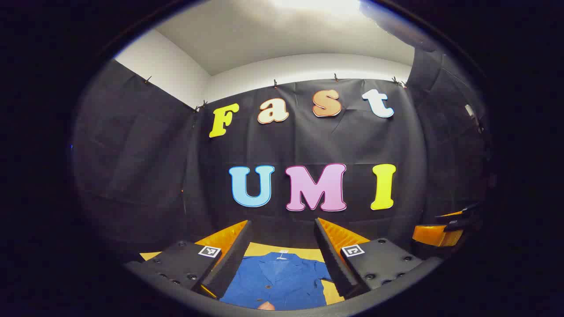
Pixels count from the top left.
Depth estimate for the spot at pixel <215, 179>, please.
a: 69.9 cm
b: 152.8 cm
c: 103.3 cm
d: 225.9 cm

c: 103.3 cm

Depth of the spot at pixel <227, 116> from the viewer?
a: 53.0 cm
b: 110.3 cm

b: 110.3 cm

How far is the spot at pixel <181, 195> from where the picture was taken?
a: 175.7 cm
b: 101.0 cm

b: 101.0 cm

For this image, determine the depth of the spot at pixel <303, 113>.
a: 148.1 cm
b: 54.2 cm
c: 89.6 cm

c: 89.6 cm

